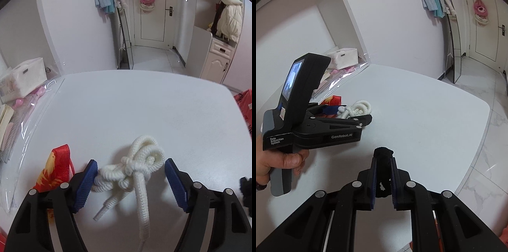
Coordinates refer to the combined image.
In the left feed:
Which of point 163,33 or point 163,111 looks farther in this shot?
point 163,33

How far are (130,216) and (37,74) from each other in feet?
1.059

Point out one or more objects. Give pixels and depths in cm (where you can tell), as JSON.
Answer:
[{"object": "knotted white rope", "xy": [136, 166]}, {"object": "clear plastic sheet", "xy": [28, 123]}, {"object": "white table", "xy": [130, 108], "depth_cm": 17.5}, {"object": "tissue pack", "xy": [24, 77]}]

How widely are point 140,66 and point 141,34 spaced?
3.936 feet

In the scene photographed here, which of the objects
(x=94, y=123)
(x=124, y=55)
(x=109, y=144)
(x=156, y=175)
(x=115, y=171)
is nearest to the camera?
(x=115, y=171)

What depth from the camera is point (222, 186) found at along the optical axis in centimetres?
9.8

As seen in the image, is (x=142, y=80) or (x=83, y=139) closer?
(x=83, y=139)

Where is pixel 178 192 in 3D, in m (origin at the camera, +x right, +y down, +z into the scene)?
(0.036, 0.045, 0.066)

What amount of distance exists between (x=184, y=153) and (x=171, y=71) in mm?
1768

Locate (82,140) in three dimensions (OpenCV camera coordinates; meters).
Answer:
(-0.058, 0.019, 0.151)

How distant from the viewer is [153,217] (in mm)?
92

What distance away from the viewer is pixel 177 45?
1957mm

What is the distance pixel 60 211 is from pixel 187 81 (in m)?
0.267

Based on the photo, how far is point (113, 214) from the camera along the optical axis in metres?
0.098

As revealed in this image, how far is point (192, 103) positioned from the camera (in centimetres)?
17.4

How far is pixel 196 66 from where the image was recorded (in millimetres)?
1218

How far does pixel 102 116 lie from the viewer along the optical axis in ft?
0.561

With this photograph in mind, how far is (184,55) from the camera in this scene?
1675 mm
